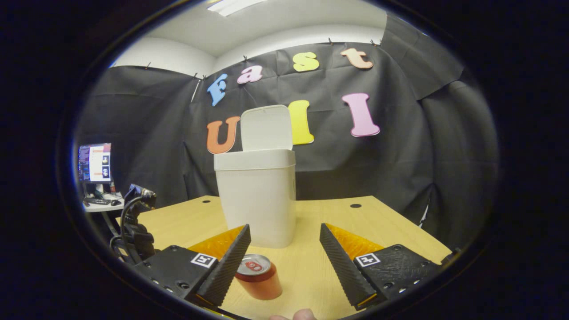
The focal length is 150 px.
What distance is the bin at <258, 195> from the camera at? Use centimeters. Maybe 32.4 cm.
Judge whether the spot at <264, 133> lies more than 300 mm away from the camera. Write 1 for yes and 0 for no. 1
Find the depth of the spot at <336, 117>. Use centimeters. About 71.0 cm from the camera.
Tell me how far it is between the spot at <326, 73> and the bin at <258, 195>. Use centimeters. It comes to 93.3 cm.
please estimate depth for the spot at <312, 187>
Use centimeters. That's 76.4 cm.
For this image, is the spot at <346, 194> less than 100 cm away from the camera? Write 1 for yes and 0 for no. 1
